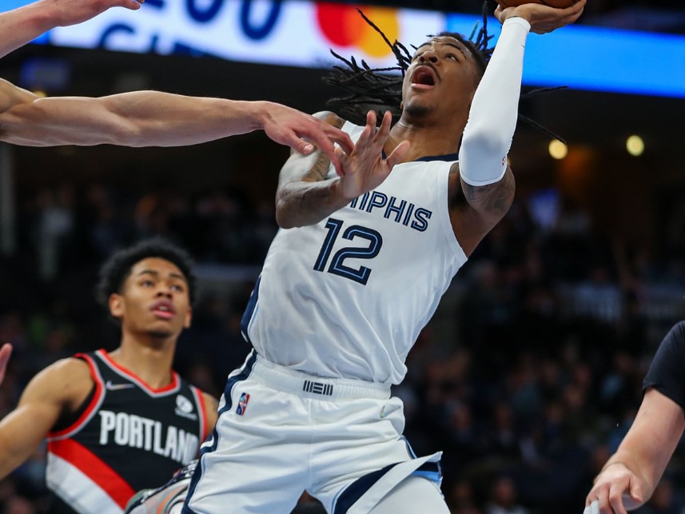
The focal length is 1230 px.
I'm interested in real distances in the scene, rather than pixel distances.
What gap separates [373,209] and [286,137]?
2.16 ft

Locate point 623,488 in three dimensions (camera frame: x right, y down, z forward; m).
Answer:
(1.01, 0.84, 4.48)

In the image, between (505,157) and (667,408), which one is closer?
(505,157)

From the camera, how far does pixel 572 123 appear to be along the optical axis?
65.7 feet

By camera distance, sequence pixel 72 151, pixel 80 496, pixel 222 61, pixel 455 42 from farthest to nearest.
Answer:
pixel 72 151
pixel 222 61
pixel 80 496
pixel 455 42

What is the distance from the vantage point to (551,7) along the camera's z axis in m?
4.41

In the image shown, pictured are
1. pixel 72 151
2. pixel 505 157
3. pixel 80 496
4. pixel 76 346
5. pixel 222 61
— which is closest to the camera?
pixel 505 157

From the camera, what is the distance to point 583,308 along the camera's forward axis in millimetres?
16906

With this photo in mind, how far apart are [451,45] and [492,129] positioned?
0.89 metres

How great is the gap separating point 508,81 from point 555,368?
432 inches

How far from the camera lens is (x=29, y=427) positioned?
18.7ft

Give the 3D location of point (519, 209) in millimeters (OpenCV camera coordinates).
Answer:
(2633, -701, 18276)

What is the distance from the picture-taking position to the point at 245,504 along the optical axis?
4137 mm

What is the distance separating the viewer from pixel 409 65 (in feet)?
15.9

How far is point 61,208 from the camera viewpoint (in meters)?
14.6

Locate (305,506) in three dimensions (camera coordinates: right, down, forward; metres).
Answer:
(-0.15, 1.01, 5.00)

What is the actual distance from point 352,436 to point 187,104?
49.2 inches

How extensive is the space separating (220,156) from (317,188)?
1754 cm

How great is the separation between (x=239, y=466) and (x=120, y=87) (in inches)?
540

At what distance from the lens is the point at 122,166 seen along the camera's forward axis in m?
21.3

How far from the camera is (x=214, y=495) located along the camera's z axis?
4.15 meters

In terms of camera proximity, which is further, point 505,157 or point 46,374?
point 46,374

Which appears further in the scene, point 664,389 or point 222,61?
point 222,61
